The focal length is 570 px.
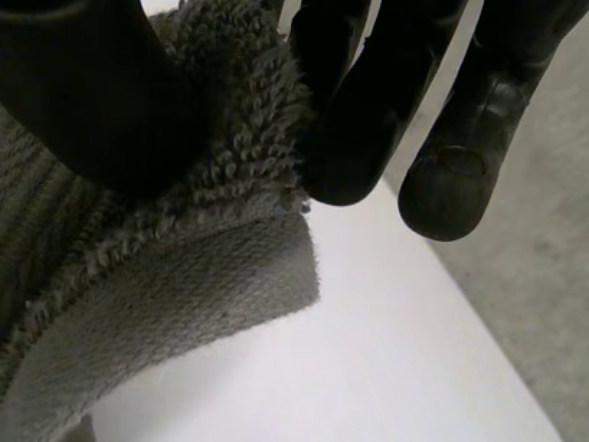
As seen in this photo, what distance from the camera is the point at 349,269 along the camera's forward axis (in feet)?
1.831

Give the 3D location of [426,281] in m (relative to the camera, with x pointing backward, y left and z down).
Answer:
(-0.652, -0.149, 0.069)

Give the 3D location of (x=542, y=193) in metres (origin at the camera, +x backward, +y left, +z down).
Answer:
(-0.638, -0.271, -0.030)

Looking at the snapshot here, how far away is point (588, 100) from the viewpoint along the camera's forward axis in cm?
60.0

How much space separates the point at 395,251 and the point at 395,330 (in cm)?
11.0

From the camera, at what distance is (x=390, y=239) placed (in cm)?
64.7

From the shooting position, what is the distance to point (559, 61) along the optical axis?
60.3 centimetres

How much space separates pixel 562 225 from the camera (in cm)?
63.6

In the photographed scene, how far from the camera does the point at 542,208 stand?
641 mm

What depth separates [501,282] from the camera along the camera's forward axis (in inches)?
26.68

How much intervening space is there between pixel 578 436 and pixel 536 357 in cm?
10.7

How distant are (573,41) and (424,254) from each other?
27.1cm

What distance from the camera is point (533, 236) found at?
652mm

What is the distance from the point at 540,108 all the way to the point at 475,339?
0.868 ft

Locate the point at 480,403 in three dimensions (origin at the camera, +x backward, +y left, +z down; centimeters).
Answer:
(-59.8, -19.4, 19.2)

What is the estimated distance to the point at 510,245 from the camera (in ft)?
2.181

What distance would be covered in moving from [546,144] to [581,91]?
0.203 ft
